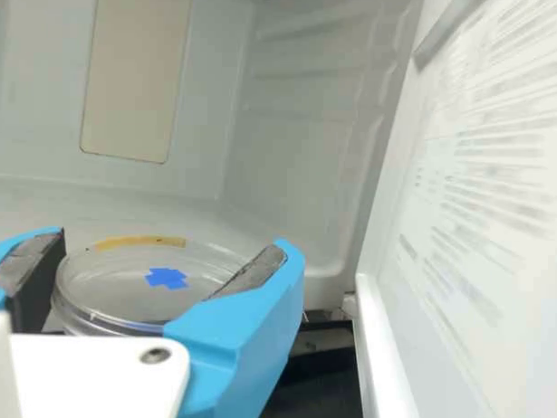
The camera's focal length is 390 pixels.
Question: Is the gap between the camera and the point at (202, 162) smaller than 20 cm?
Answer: No

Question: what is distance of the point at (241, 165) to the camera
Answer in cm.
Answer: 49.2 cm

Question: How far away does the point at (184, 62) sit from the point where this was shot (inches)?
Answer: 18.7 in

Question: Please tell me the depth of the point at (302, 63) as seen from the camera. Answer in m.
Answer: 0.412 m

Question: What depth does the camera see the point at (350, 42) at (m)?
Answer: 0.354 m

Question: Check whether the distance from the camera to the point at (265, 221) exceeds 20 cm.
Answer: Yes

